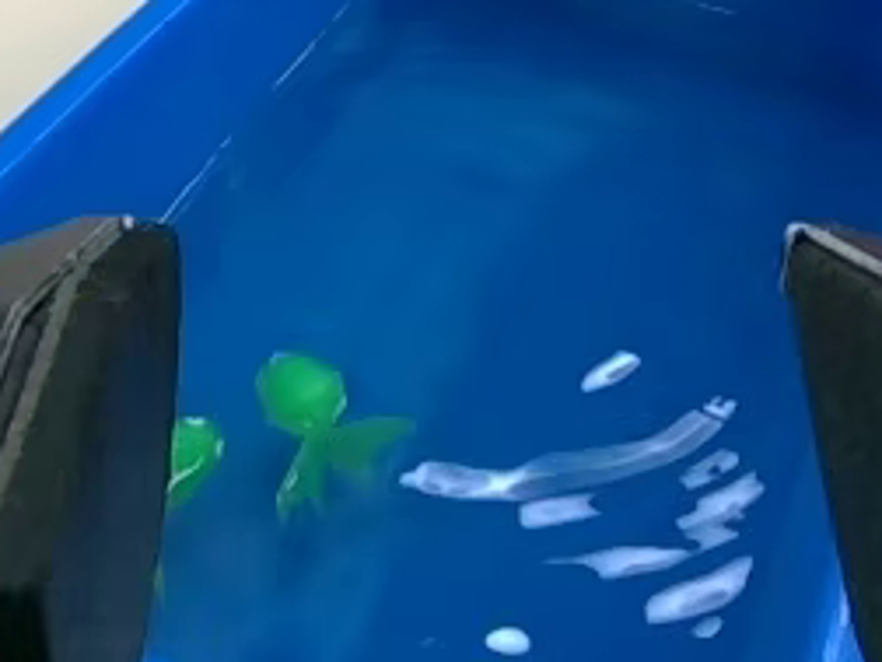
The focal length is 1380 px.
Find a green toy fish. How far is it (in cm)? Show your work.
Pixel: (299, 390)
Edges: (255, 385), (356, 478)
Span in the image = sqrt((356 - 255)^2 + (478 - 385)^2) = 137 px
Real span ≈ 2.9 cm
Depth = focal length * real span / span in the image = 1380 * 2.9 / 137 = 29.2 cm
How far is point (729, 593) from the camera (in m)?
0.261
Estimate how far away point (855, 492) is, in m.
0.089
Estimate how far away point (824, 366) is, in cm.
9.6
